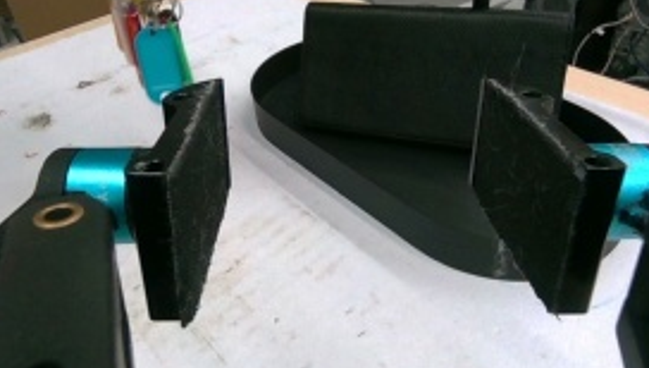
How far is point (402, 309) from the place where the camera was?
0.275 meters

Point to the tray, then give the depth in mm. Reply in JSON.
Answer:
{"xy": [366, 185], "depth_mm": 314}

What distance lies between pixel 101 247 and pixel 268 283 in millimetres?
235

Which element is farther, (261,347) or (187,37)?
(187,37)

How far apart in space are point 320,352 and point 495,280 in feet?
0.333

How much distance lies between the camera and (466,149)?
0.373 m

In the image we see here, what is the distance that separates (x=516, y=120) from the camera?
0.320 feet

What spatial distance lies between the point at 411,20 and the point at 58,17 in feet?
5.676

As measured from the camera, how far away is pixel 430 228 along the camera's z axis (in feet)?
0.936

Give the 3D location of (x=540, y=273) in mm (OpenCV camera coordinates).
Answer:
(37, 15, 91)

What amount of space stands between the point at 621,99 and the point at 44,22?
1815 mm

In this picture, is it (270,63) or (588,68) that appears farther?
(588,68)

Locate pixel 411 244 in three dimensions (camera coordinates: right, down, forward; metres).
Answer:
(0.051, 0.035, 0.308)

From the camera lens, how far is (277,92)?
45.2cm

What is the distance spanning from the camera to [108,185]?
0.270 feet

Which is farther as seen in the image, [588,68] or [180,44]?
[588,68]

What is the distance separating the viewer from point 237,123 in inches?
16.72

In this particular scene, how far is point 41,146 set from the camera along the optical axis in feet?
1.382
